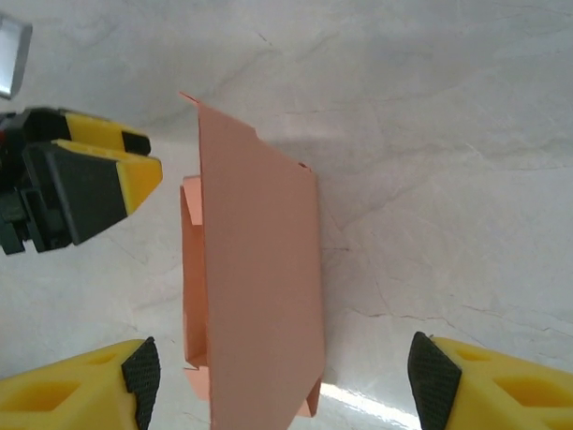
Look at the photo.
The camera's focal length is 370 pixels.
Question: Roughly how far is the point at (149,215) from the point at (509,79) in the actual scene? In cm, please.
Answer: 33 centimeters.

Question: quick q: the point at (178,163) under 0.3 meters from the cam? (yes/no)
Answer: No.

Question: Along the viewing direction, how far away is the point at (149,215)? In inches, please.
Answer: 15 inches.

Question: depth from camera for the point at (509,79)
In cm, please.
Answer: 25 centimeters.

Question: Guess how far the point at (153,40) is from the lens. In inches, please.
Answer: 15 inches.

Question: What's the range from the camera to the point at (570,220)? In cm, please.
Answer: 23 centimeters.

